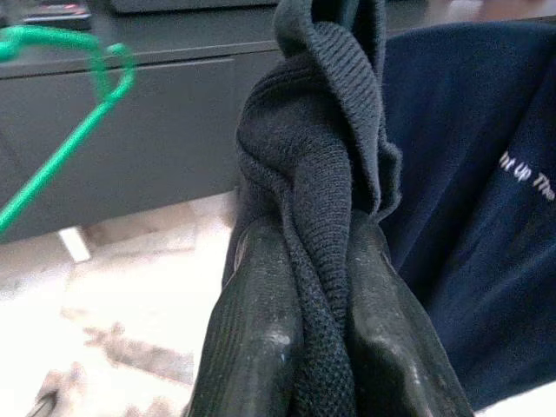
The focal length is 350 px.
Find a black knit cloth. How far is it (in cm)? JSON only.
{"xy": [317, 158], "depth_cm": 7.3}
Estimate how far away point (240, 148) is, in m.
0.097
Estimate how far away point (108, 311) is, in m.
0.785
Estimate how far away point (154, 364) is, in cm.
71.9
